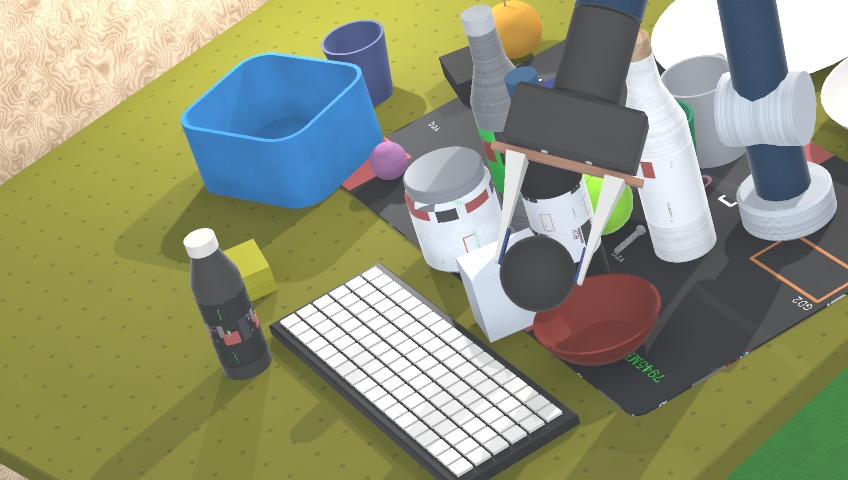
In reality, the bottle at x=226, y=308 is 5 cm wide.
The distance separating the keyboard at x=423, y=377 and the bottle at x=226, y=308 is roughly 20 cm.
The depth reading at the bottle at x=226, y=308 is 235 cm.
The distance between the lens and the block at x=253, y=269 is 250 cm.
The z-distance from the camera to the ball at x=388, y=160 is 259 cm.
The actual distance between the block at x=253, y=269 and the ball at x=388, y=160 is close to 20 cm.
